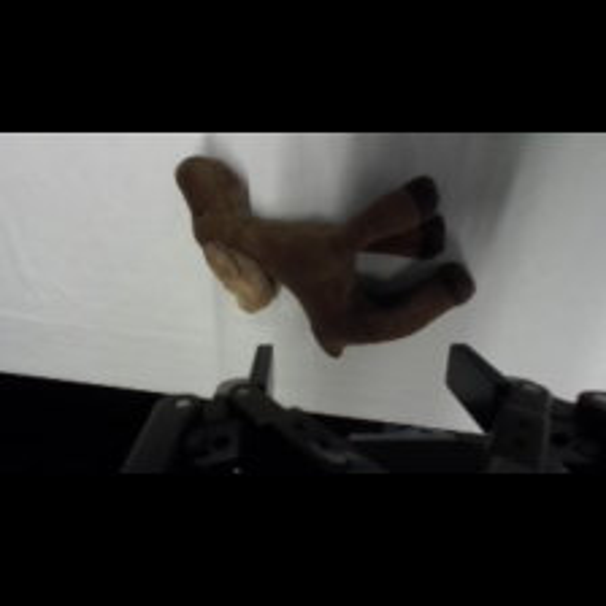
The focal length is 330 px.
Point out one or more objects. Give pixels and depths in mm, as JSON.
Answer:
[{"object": "white desk", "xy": [96, 271], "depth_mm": 321}, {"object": "deer", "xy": [317, 277], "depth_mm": 232}]

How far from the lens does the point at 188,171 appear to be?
0.222 meters

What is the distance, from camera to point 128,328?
346 millimetres

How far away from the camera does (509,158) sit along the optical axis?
222mm

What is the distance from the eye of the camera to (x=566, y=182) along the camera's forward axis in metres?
0.222

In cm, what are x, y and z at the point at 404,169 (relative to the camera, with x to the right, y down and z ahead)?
(7.2, -10.0, 23.6)

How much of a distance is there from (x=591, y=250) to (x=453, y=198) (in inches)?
4.18

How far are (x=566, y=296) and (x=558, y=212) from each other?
0.221 ft

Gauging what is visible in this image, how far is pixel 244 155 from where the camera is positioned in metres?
0.251

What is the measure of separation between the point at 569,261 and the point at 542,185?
2.44 inches

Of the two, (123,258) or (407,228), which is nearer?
(407,228)

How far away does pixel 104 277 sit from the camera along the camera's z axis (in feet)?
1.058

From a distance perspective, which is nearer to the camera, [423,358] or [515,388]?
[515,388]

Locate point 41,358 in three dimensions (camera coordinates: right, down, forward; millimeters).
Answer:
(-310, 61, 386)

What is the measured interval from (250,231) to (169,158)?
0.101 meters

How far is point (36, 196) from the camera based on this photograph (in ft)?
0.974

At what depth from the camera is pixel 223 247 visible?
233 mm

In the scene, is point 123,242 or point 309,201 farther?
point 123,242
